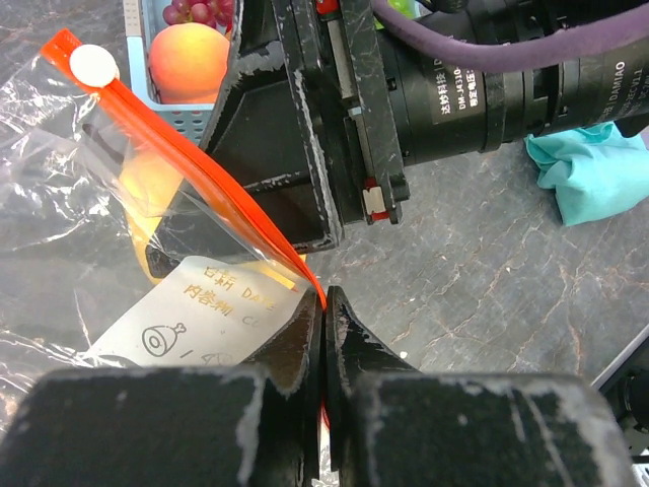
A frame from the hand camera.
Need depth of the spot at pixel x=548, y=292 from the camera.
=> 44.3 centimeters
How far off is the spot at pixel x=628, y=225 from whoever took this picture?
=> 49.7 centimeters
Which sits closer to the camera, the spot at pixel x=403, y=340 or the spot at pixel x=576, y=103, in this frame?
=> The spot at pixel x=576, y=103
distance camera the spot at pixel x=443, y=213
=> 43.4 centimeters
